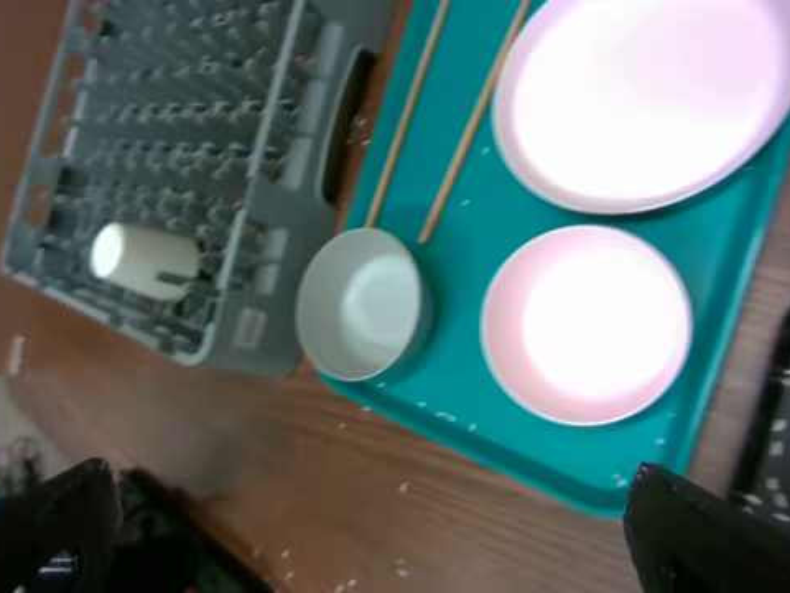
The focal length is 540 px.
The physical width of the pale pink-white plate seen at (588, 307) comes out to 12.0 cm.
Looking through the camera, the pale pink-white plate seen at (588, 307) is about 34.1 cm away.
